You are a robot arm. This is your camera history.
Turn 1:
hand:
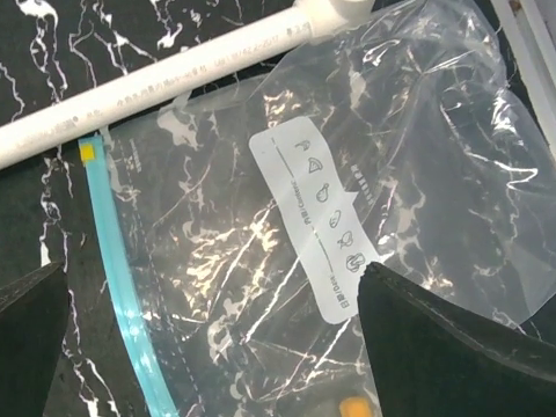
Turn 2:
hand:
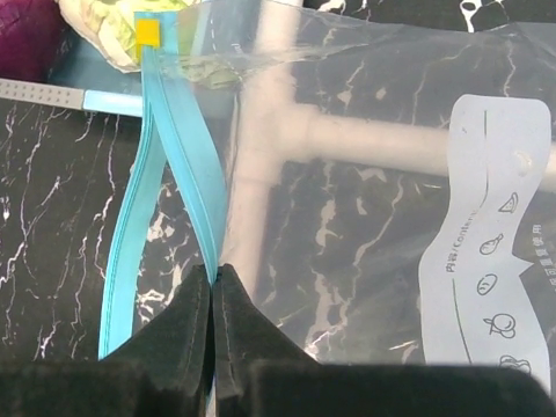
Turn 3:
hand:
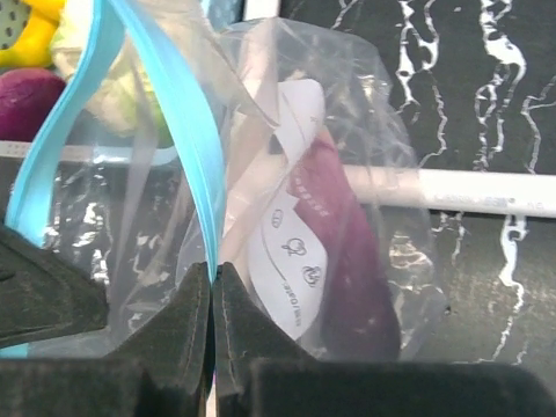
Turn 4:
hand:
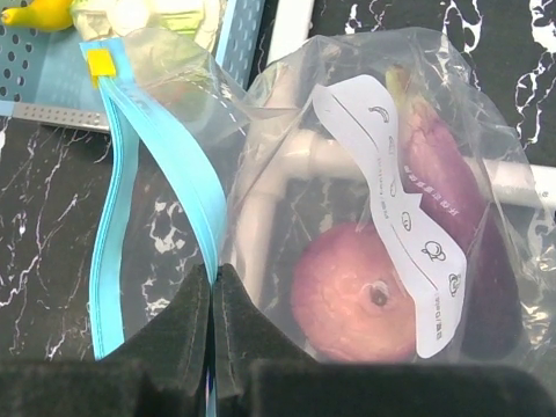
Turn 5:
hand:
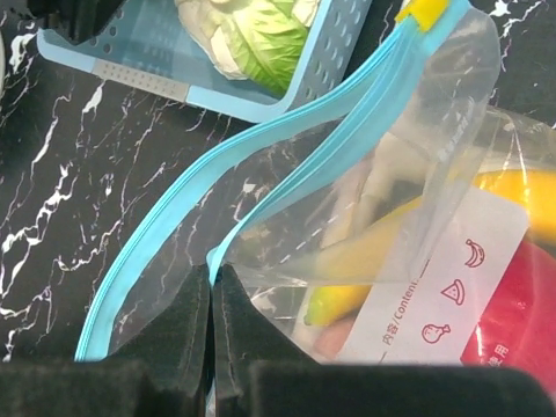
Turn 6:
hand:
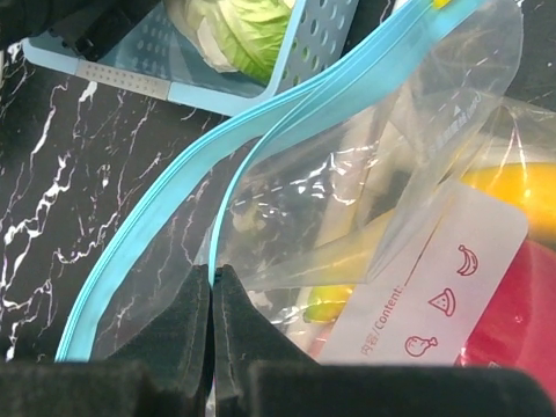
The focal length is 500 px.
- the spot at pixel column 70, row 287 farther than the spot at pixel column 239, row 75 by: 3.2 inches
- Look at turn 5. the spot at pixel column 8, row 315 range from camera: 17.5 inches
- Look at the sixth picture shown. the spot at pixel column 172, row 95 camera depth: 10.8 inches
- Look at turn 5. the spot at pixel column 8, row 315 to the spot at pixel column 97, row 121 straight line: 7.9 inches
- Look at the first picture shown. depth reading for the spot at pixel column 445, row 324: 4.0 inches
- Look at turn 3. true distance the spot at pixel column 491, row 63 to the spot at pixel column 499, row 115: 1.5 inches
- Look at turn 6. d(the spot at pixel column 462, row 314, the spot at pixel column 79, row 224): 12.6 inches
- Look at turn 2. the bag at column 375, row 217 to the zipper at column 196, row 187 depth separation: 7.2 inches
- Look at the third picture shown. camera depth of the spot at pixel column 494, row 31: 14.0 inches
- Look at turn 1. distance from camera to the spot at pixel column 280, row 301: 12.9 inches
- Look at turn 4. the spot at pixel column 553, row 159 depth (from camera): 13.1 inches
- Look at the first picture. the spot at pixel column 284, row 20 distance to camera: 13.0 inches
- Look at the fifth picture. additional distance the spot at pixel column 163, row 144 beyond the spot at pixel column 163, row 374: 12.7 inches
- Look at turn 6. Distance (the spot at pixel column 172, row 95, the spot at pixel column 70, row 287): 8.8 inches
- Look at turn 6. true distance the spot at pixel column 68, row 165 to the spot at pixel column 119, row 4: 7.4 inches
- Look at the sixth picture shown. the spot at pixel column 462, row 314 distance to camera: 8.0 inches
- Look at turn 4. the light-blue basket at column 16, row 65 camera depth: 15.3 inches
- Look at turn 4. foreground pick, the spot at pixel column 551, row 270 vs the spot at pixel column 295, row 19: The spot at pixel column 551, row 270
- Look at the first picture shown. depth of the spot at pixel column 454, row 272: 13.3 inches
